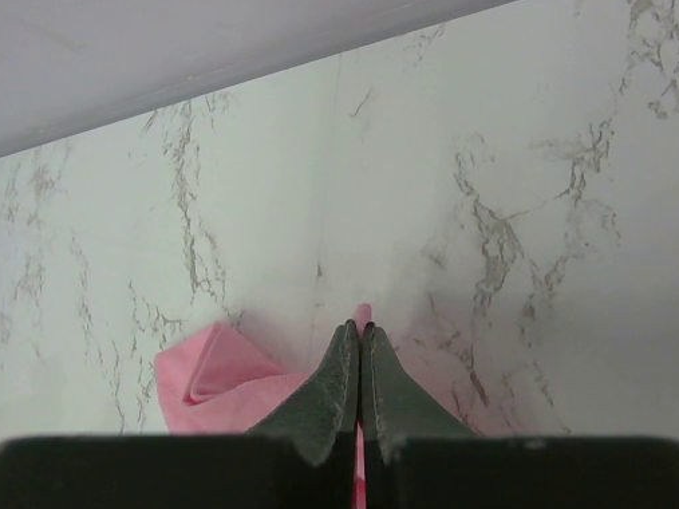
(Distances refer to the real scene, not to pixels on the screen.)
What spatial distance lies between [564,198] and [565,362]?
4.7cm

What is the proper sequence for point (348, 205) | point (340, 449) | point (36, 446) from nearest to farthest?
point (36, 446), point (340, 449), point (348, 205)

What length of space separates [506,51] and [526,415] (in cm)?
11.7

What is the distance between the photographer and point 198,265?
0.25 metres

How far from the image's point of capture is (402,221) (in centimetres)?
18.5

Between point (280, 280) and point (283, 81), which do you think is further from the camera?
point (283, 81)

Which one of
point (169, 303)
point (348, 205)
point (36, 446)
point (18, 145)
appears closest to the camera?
point (36, 446)

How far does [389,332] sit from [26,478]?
0.15 m

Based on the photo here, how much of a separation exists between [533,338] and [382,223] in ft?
0.22

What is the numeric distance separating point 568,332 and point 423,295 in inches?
1.90

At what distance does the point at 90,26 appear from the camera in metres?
0.24

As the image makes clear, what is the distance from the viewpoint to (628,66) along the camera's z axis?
5.76 inches

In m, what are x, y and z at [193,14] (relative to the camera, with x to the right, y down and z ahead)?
(-0.060, -0.100, 0.222)

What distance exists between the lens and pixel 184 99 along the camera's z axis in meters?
0.29

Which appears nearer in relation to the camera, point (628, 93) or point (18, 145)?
point (628, 93)

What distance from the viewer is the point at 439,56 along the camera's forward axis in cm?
18.8

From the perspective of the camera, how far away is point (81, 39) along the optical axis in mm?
254

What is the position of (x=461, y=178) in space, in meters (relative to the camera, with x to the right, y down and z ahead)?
(0.041, -0.025, 0.173)

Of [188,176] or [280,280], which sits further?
[188,176]

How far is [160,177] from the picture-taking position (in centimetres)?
28.5

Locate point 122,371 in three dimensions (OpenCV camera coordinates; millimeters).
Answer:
(-111, 60, 272)

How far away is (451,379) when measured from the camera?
0.531 ft

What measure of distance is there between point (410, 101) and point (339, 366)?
0.12 m
